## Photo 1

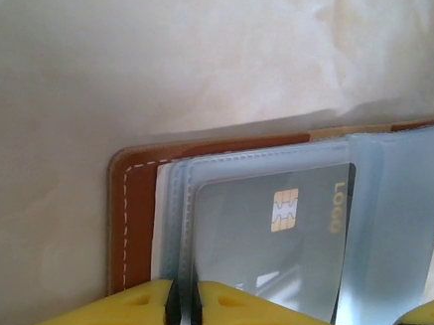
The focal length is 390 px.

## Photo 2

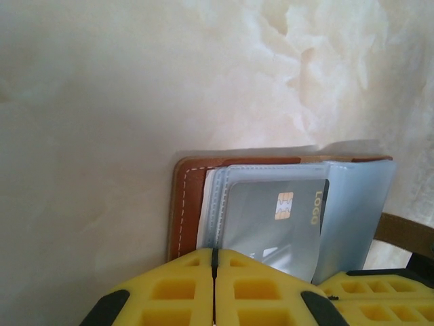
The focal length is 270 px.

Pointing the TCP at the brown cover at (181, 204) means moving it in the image up.
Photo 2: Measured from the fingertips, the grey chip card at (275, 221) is 0.03 metres away.
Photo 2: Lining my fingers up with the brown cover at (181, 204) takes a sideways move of 0.01 metres left.
